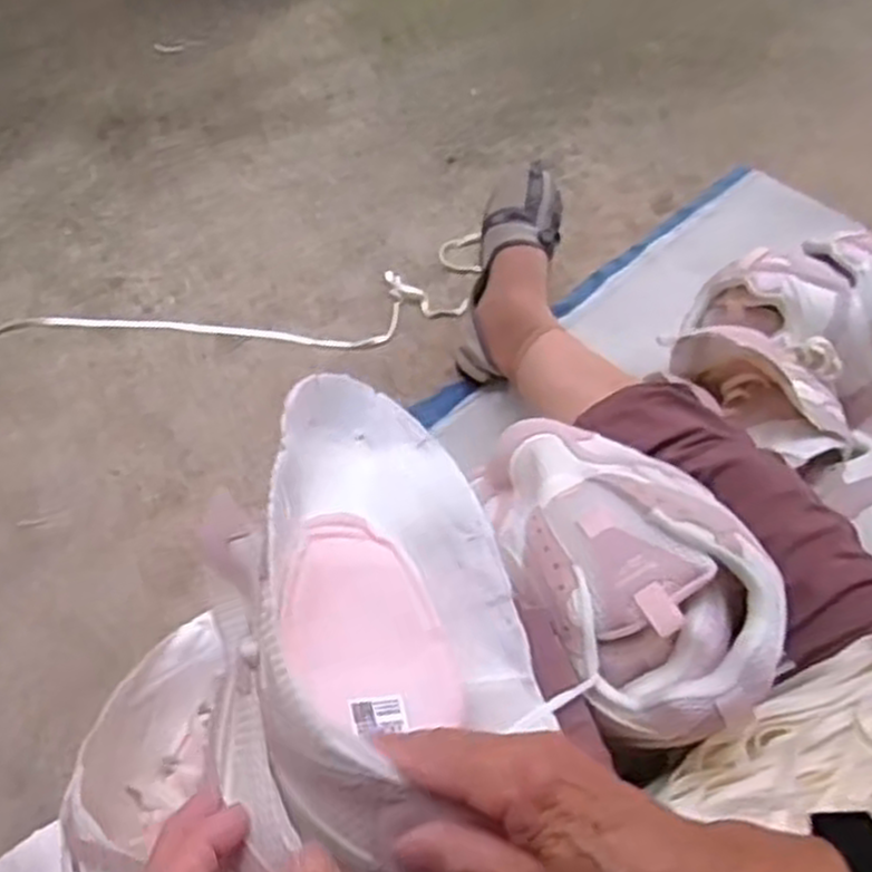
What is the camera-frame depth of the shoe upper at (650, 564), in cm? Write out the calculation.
Opposite edges: (533, 417), (734, 722)
Actual size parallel to the image plane ≈ 22.0 cm
Size in pixels = sqrt((734 - 533)^2 + (722 - 417)^2) = 365 px
Focal length ≈ 870 px
Depth = focal length * actual size / size in pixels = 870 * 22.0 / 365 = 52.4 cm
